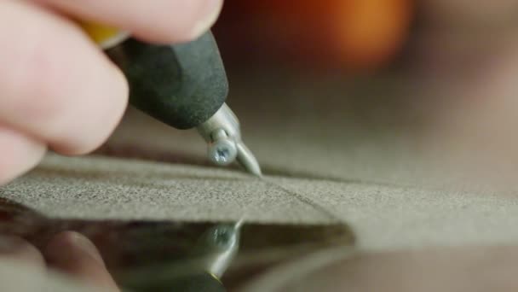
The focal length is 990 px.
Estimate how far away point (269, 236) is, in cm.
14.1
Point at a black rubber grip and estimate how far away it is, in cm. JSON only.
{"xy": [174, 79], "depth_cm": 14.3}
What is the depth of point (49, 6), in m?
0.129
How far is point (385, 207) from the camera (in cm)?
15.0
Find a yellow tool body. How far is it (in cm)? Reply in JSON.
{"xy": [104, 34], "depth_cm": 13.5}
